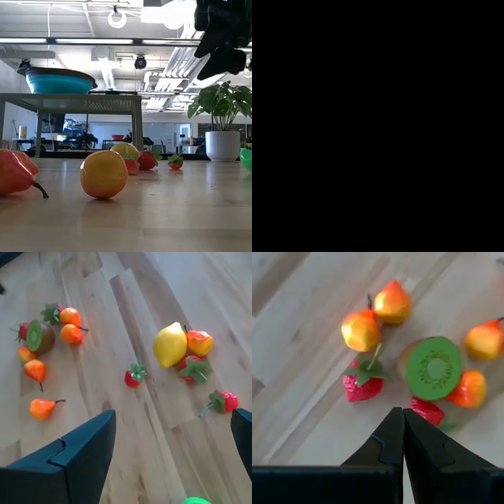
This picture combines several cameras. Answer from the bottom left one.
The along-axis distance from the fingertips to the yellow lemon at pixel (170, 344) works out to 17.5 centimeters.
